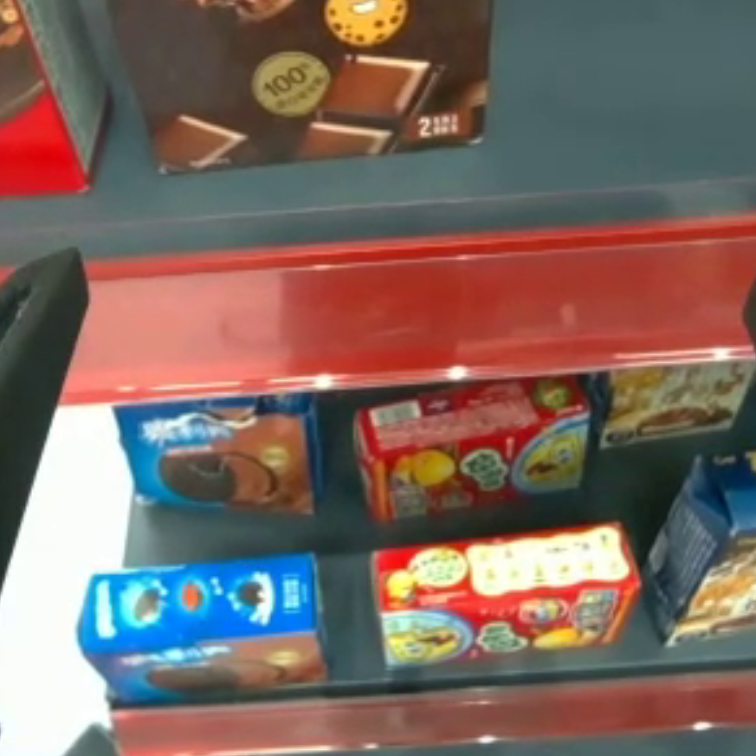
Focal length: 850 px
Question: Depth of the cookie box at x=500, y=596 from the viewer?
(a) 97.4 centimeters
(b) 46.7 centimeters
Answer: b

Question: How long would the cookie box at x=500, y=596 be if I held it up to a ruler?
(a) 14.4 centimeters
(b) 23.9 centimeters
Answer: a

